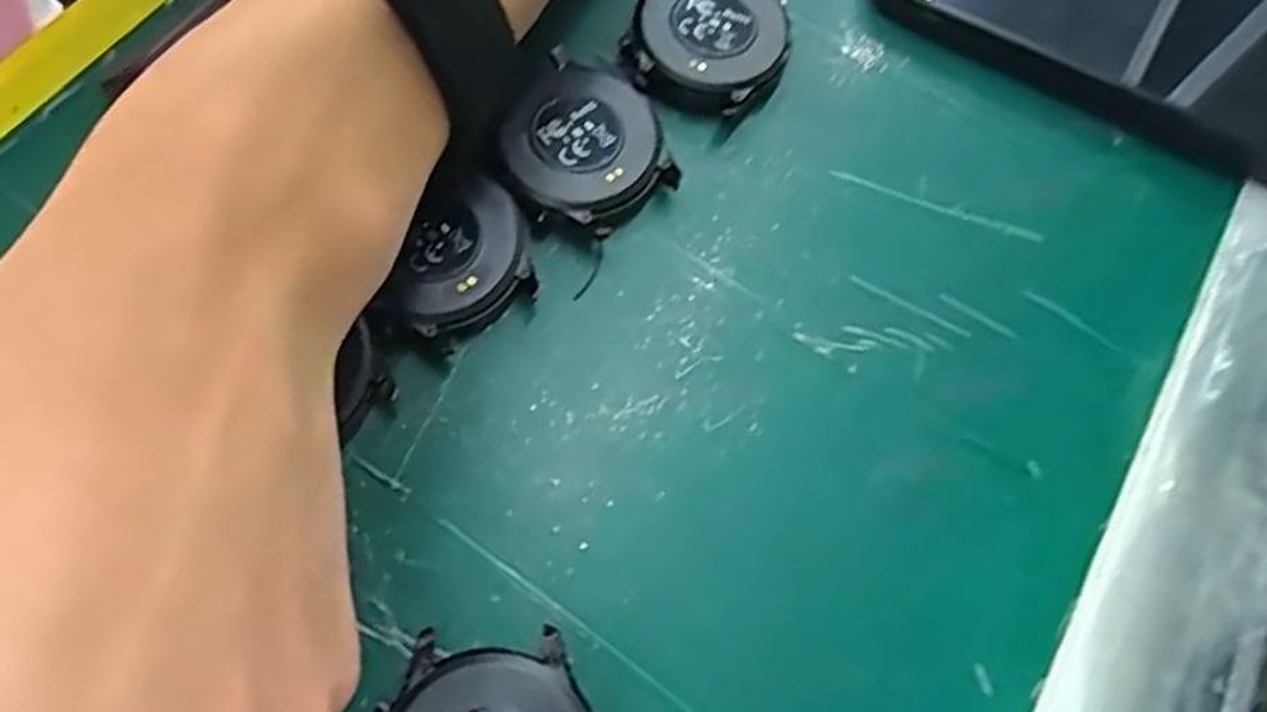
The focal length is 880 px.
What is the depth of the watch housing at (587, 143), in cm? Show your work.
Opposite edges: (529, 72), (638, 210)
True span ≈ 4.6 cm
Span in pixels = √((638 - 529)² + (210 - 72)²) = 176 px
Distance = focal length · true span / span in pixels = 880 · 4.6 / 176 = 23.0 cm
